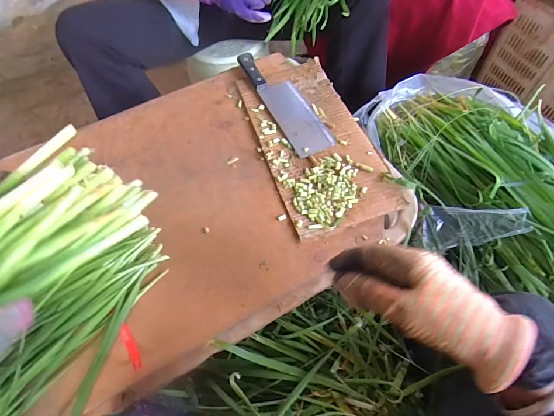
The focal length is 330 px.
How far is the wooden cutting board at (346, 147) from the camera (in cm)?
56.3
